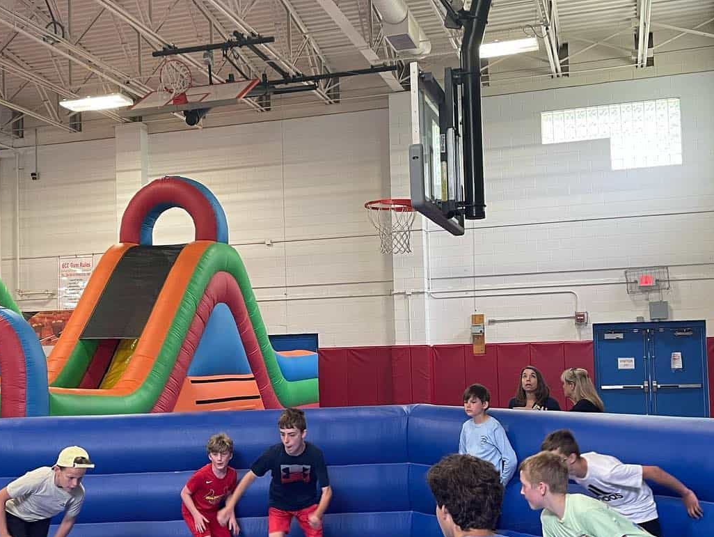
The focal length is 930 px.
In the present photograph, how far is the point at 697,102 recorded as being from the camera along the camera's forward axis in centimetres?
1503

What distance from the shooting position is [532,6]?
1432cm

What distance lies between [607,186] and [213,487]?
11.2m

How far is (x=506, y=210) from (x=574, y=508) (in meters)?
12.6

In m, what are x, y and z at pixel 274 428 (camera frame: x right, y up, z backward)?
(-0.54, -1.04, -6.00)

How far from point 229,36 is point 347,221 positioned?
3906mm

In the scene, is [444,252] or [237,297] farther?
[444,252]

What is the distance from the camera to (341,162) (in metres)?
16.9

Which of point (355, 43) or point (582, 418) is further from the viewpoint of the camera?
point (355, 43)

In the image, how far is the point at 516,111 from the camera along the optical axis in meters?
16.0

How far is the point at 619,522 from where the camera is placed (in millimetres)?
3507

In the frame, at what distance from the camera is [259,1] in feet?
45.6

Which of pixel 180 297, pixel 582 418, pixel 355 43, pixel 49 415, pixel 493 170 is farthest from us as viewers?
pixel 493 170

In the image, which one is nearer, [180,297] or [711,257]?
[180,297]

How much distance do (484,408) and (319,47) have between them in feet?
37.4

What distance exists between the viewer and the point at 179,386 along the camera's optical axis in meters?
8.76

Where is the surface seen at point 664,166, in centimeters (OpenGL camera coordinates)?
(486, 160, -1511)

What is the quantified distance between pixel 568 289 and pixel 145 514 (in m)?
10.8

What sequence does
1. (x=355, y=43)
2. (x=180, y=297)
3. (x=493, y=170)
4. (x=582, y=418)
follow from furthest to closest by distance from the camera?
(x=493, y=170) → (x=355, y=43) → (x=180, y=297) → (x=582, y=418)

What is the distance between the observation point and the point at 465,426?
5489 millimetres

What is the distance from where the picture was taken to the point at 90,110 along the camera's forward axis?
1593 cm

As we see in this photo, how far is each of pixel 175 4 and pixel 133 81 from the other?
289cm

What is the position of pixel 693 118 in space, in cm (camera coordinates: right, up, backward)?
(527, 234, -1503)
